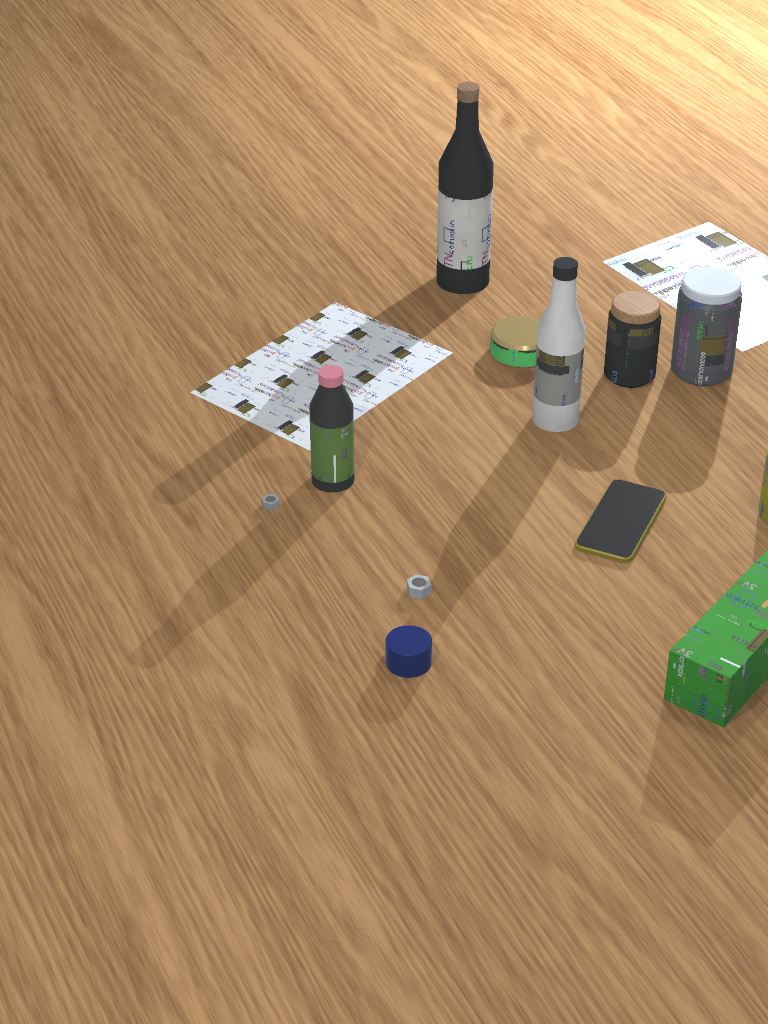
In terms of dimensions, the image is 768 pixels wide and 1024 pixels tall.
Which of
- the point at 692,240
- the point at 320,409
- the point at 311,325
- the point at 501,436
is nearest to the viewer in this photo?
the point at 320,409

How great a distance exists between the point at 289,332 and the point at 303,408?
0.188 meters

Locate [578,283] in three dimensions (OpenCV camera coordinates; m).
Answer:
(0.280, -0.328, 2.779)

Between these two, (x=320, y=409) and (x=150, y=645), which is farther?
(x=320, y=409)

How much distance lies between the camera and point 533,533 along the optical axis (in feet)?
7.589

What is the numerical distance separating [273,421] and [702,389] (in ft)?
1.869

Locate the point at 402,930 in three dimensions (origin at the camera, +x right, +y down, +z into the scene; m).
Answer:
(0.017, 0.395, 1.827)

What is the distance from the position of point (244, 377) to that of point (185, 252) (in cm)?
35.2

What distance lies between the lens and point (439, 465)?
242.3 cm

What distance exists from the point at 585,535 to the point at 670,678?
289 mm

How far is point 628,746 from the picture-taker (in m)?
2.024

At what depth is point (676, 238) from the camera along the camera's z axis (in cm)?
288.3

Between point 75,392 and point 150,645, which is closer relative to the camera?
point 150,645

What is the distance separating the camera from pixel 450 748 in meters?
2.022

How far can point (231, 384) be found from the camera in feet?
8.429

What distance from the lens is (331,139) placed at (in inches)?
123.75

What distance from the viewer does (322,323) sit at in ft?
8.830
